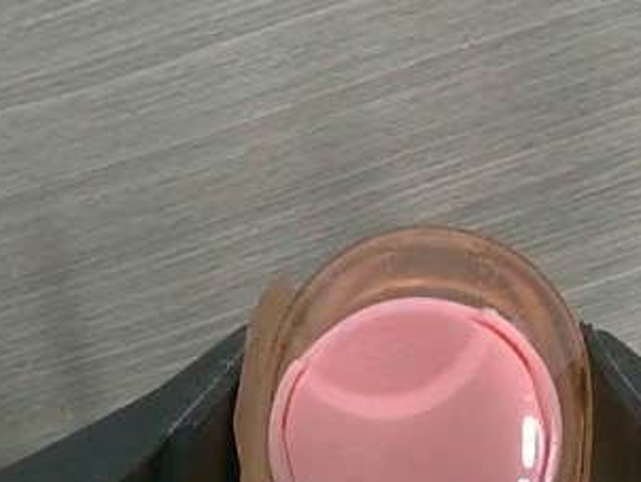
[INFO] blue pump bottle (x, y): Can't see any blue pump bottle.
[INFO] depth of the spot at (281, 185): 30.6 centimeters.
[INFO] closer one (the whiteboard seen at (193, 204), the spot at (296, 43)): No whiteboard in view.
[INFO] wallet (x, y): No wallet in this image.
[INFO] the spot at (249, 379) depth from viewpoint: 12.4 centimeters.
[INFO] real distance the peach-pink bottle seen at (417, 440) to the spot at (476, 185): 20.2 centimeters.
